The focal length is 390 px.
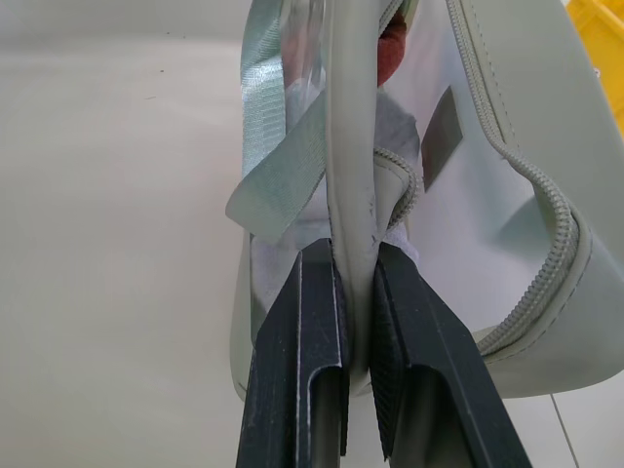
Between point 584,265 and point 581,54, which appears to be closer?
point 584,265

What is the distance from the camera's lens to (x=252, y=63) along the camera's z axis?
189 mm

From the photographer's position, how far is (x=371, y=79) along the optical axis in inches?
3.04

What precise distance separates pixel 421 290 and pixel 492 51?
0.084 meters

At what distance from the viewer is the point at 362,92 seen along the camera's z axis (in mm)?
75

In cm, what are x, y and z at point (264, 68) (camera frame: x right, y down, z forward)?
(-2.0, -7.8, 18.1)

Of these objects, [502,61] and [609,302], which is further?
[502,61]

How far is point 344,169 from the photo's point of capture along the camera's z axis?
7.3 cm

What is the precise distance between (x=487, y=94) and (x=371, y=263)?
6.7 cm

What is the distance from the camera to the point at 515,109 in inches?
4.05

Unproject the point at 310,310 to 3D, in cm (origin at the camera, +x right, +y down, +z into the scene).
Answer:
(0.1, 1.3, 6.3)

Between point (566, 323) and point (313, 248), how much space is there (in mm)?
53

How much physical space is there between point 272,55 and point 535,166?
5.09 inches

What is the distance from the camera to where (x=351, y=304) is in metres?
0.072

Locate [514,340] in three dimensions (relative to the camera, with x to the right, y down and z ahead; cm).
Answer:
(4.3, 2.2, 8.0)

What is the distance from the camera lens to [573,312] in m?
0.075

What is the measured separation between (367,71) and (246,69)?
0.438ft

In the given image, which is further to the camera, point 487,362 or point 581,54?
point 581,54

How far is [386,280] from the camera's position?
6.9cm

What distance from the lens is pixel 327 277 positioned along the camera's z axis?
69 mm
